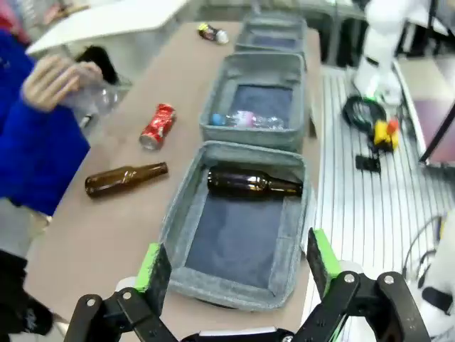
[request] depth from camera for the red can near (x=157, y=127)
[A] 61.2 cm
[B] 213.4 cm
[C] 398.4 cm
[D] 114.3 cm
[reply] A
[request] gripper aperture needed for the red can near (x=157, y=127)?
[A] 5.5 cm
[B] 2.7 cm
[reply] A
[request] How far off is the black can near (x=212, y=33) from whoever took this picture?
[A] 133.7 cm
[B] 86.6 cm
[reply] B
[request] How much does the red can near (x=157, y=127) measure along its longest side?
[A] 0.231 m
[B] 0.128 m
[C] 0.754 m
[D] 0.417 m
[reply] B
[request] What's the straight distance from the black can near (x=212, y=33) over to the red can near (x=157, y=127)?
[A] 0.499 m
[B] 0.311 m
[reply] A
